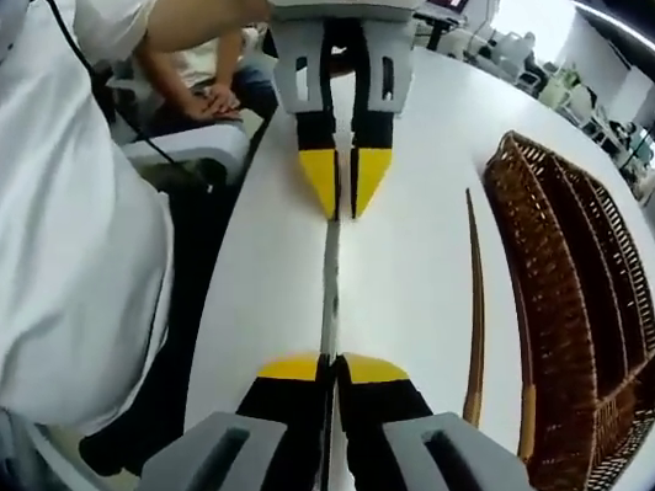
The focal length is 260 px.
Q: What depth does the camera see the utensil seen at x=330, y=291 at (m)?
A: 0.141 metres.
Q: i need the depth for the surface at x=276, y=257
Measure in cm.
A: 14.8 centimetres.
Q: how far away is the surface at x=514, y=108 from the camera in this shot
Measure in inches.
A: 15.1 inches.
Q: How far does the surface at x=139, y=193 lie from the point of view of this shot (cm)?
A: 20.1 centimetres.
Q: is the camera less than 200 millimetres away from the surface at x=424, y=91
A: No.
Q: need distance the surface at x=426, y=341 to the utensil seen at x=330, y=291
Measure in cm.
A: 6.1 centimetres.
